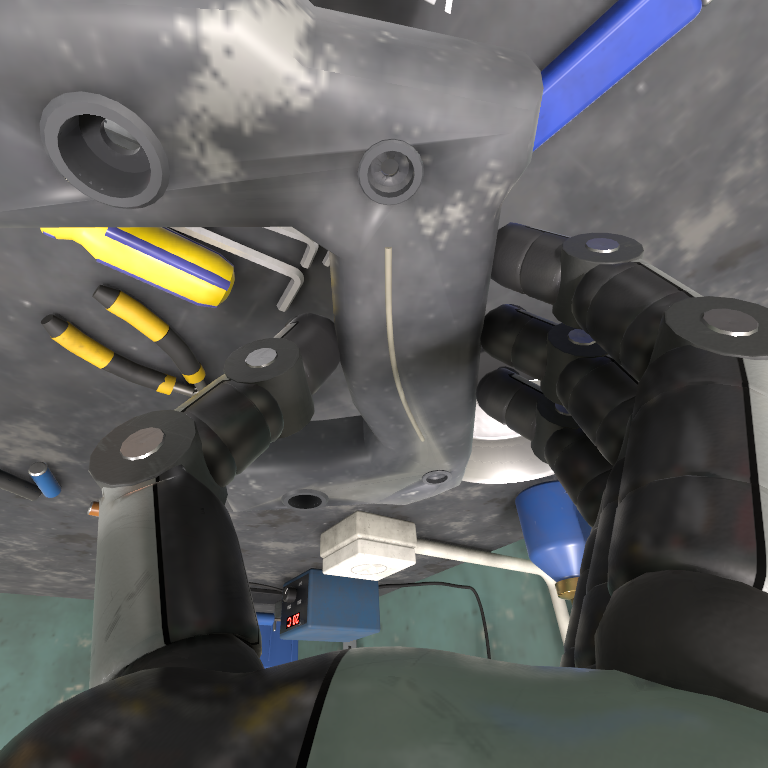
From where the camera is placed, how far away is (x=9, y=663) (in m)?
1.421

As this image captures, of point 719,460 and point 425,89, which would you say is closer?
point 719,460

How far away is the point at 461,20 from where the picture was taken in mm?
171

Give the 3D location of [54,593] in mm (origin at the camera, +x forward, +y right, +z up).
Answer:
(736, -537, -341)

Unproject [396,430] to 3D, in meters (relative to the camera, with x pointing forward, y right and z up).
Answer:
(0.155, 0.004, -0.016)

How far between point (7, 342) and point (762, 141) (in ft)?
1.427

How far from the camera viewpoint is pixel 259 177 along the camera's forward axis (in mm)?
84

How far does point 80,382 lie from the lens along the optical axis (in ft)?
1.060

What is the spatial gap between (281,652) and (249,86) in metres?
1.249

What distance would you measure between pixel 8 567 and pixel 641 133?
845mm

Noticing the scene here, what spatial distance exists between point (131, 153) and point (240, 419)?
0.057m

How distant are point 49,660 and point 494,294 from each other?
6.319 ft

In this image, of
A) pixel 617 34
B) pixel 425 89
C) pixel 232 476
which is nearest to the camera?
pixel 425 89

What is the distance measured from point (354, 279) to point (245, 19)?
50 millimetres

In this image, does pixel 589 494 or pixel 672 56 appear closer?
pixel 589 494

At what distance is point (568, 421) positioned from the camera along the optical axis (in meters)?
0.120

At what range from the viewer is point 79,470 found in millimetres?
423

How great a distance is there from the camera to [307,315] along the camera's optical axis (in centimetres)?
13.0

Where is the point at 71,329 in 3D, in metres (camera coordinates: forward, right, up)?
(0.273, -0.189, 0.033)

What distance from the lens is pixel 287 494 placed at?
0.611 feet

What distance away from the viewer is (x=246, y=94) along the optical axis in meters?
0.073

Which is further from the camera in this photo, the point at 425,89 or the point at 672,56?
the point at 672,56

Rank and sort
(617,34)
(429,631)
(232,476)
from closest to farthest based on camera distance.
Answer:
(232,476) < (617,34) < (429,631)
